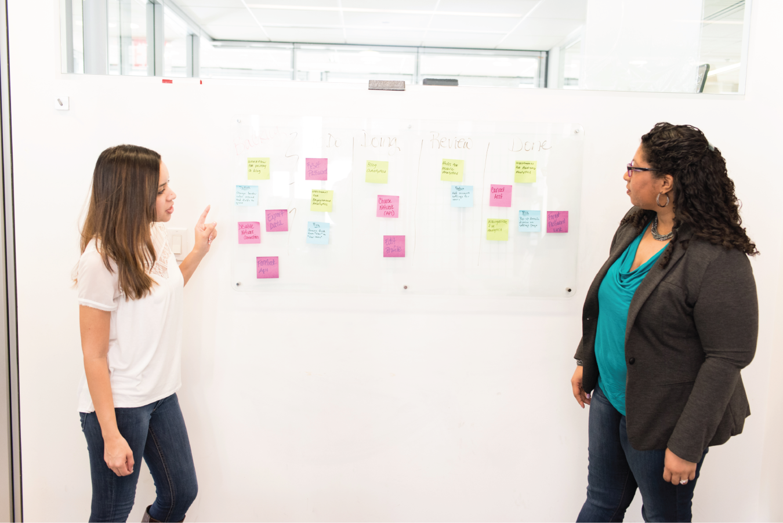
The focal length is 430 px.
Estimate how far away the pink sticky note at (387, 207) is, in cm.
160.6
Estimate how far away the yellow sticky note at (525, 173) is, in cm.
160.7
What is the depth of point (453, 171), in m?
1.599
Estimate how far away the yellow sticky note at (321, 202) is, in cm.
159.7
